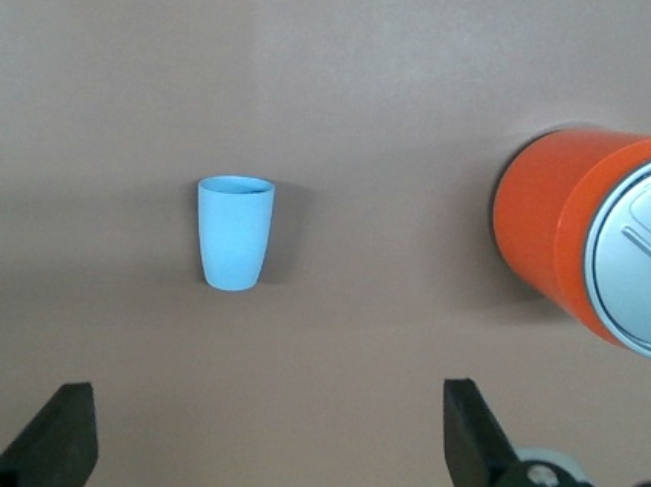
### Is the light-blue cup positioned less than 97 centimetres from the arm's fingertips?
Yes.

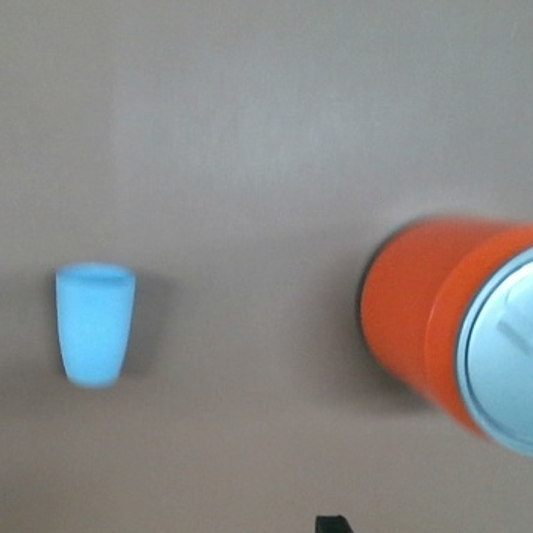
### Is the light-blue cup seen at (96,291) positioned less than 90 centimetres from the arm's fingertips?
Yes.

